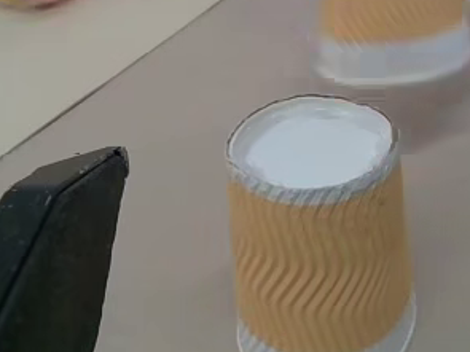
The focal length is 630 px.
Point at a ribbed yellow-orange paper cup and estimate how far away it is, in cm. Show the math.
Position in the image: (324, 289)
Opposite edges: (235, 253), (405, 242)
Span in the image = √((405 − 235)² + (253 − 242)²) = 170 px
Real span ≈ 5.6 cm
Depth = focal length × real span ÷ span in the image = 630 × 5.6 ÷ 170 = 20.8 cm
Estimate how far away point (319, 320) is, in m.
0.20
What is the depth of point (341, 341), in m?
0.20
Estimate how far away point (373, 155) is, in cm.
18.7
